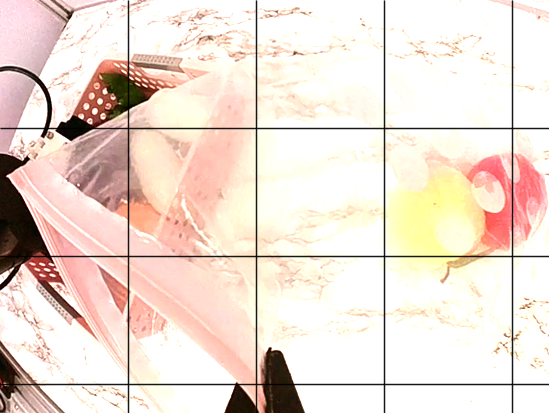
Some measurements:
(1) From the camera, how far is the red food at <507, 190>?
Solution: Approximately 25.3 centimetres.
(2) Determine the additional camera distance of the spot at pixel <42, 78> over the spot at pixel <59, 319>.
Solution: Approximately 15.1 centimetres.
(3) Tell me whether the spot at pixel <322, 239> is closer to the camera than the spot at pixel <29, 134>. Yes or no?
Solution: Yes.
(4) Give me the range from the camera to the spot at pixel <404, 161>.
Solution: Approximately 30.4 centimetres.
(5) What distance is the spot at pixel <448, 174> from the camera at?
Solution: Approximately 27.9 centimetres.
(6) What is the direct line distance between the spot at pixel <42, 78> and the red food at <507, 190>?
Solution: Approximately 80.1 centimetres.
